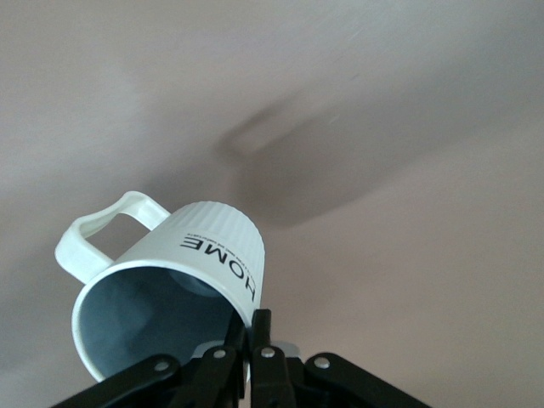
is the mug wall at (170, 293) further away than 0.17 m from cam
Yes or no?
=> Yes.
By how much does the camera's distance to the point at (75, 208) exceed its distance to the point at (402, 48) (meters)? Just the number.
=> 0.064
How far away from the viewer does the point at (51, 20) sit (meters)? Just the number.
=> 0.245
How far away does the point at (57, 31) sit from the point where this was shot (meters)? Just the number.
=> 0.248
